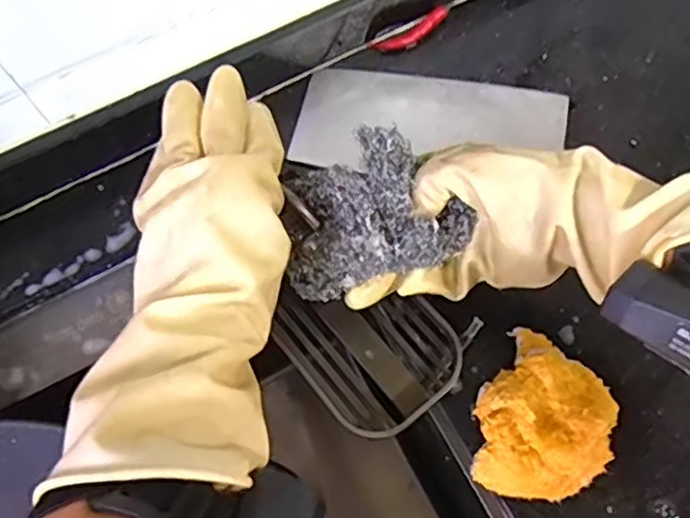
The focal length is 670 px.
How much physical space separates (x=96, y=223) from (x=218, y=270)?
23.7 centimetres

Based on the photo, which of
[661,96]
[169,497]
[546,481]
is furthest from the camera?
[661,96]

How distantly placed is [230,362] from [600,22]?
455mm

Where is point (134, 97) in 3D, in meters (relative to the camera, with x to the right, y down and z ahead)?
(-0.159, -0.122, 0.518)

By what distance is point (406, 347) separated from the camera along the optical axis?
0.437 m

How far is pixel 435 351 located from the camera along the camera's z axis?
0.435 m

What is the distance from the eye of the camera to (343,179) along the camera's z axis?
0.392 meters

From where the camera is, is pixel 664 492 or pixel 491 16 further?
pixel 491 16

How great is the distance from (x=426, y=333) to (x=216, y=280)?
0.161 m

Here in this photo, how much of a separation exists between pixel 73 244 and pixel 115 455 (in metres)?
0.303

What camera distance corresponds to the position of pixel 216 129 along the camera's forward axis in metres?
0.384

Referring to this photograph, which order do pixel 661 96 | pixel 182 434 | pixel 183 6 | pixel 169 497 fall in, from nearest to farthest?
pixel 169 497 → pixel 182 434 → pixel 183 6 → pixel 661 96

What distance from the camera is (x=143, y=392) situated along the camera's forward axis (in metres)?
0.283

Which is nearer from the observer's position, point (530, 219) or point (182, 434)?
point (182, 434)

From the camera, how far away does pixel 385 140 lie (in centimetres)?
38.4

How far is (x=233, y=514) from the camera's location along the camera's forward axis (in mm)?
276

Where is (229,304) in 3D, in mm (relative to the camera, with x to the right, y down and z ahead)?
(-57, 23, 338)

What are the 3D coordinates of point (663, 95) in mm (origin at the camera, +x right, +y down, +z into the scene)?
(264, -136, 541)

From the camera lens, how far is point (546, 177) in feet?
1.156

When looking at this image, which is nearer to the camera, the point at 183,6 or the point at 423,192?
the point at 423,192

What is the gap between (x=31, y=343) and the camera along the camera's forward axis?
51.4 cm

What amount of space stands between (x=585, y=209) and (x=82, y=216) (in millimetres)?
380

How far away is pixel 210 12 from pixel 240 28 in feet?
0.085
